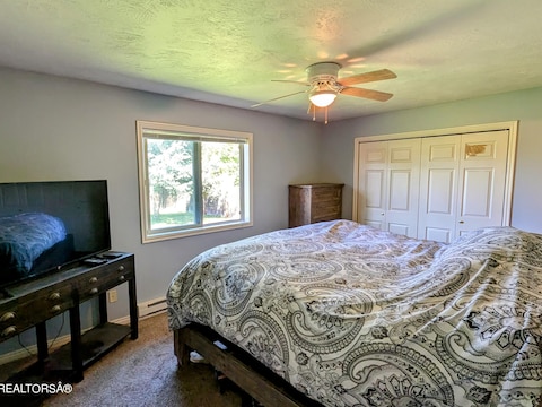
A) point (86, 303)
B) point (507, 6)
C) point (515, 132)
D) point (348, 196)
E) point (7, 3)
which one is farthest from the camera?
point (348, 196)

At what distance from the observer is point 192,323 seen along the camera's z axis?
6.78 ft

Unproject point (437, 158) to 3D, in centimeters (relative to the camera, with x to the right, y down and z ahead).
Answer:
(201, -54, 374)

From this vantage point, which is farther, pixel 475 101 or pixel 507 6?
pixel 475 101

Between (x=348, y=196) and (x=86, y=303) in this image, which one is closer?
(x=86, y=303)

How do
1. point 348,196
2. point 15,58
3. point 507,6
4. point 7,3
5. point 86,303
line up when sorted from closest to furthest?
point 7,3
point 507,6
point 15,58
point 86,303
point 348,196

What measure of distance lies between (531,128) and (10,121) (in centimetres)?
468

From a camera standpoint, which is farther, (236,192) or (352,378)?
(236,192)

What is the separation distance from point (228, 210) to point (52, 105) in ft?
7.04

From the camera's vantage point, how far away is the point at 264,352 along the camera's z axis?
155 cm

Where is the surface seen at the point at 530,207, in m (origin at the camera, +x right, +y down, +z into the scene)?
(2.59, 0.04, 3.18)

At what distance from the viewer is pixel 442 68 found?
2.40 m

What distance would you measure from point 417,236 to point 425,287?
269 cm

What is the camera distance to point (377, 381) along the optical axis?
1.21 metres

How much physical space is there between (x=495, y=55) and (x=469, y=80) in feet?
2.02

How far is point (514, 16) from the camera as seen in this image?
5.34 ft

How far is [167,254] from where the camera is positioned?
120 inches

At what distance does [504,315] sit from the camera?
1195 mm

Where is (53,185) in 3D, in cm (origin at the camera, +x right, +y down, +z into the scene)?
(-155, -12, 191)

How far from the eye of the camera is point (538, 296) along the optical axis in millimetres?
1358

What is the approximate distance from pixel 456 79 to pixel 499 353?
96.1 inches

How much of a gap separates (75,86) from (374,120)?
11.9 ft

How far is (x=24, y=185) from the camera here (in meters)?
1.73
